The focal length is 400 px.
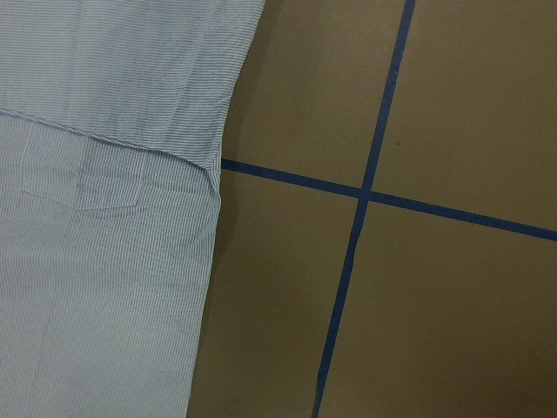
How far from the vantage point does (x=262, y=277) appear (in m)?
0.407

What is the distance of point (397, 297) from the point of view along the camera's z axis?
41.2cm

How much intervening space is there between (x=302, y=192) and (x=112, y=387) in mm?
275

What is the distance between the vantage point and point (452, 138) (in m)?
0.407

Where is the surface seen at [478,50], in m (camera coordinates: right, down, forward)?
(0.199, -0.158, 0.403)

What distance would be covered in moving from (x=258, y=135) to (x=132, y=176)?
0.425ft

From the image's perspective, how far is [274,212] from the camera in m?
0.404

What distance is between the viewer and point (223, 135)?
1.313 feet

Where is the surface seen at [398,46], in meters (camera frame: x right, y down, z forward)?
(0.118, -0.161, 0.401)

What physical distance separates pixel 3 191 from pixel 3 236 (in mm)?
44

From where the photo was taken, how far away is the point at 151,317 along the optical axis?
40.3 cm

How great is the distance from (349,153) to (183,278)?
0.681 feet

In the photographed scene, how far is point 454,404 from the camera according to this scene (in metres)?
0.420

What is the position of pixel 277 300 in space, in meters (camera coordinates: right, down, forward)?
(-0.002, 0.095, 0.409)

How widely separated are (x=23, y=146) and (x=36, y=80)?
0.214 ft

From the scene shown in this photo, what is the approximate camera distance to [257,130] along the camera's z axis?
40.1cm

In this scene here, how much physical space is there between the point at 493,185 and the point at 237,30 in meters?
0.299

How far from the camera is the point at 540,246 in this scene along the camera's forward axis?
41.5 cm
